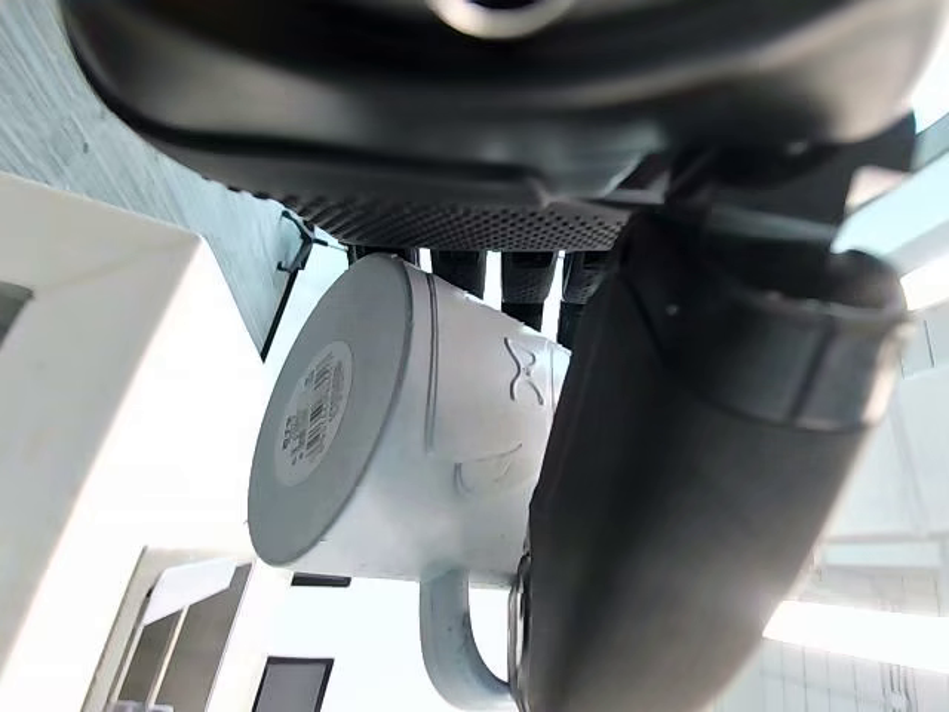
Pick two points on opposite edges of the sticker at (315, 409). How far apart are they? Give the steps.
Actual size: about 3.2 cm
Endpoints: (287, 485), (341, 341)
Size in the image = sqrt((341 - 287)^2 + (485 - 341)^2) = 154 px
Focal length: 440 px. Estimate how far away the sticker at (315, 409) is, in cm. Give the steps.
Distance = focal length * actual size / size in the image = 440 * 3.2 / 154 = 9.1 cm
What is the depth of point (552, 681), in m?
0.064
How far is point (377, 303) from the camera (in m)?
0.091
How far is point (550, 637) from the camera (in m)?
0.063
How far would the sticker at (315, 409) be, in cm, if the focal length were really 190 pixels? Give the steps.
Distance = focal length * actual size / size in the image = 190 * 3.2 / 154 = 3.9 cm
